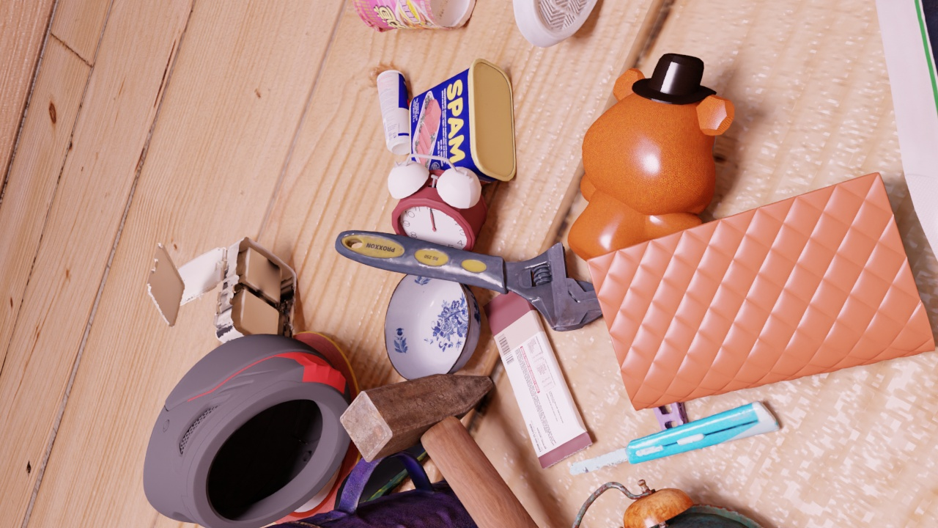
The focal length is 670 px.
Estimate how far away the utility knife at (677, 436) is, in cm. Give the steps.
Edges: (570, 466), (776, 417)
True size parallel to the image plane ≈ 14.9 cm
Size in pixels = √((776 − 570)² + (466 − 417)²) = 212 px
Depth = focal length × true size / size in pixels = 670 × 14.9 / 212 = 47.1 cm
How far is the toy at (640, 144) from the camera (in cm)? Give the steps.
Edges: (665, 53), (611, 252)
True size parallel to the image plane ≈ 15.0 cm
Size in pixels = √((665 − 611)² + (252 − 53)²) = 206 px
Depth = focal length × true size / size in pixels = 670 × 15.0 / 206 = 48.8 cm
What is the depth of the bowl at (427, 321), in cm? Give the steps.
Edges: (414, 275), (414, 379)
True size parallel to the image plane ≈ 9.9 cm
Size in pixels = 379 − 275 = 104 px
Depth = focal length × true size / size in pixels = 670 × 9.9 / 104 = 63.8 cm
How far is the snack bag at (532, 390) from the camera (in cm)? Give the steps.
Edges: (503, 294), (568, 457)
True size parallel to the image plane ≈ 15.1 cm
Size in pixels = √((568 − 503)² + (457 − 294)²) = 175 px
Depth = focal length × true size / size in pixels = 670 × 15.1 / 175 = 57.8 cm
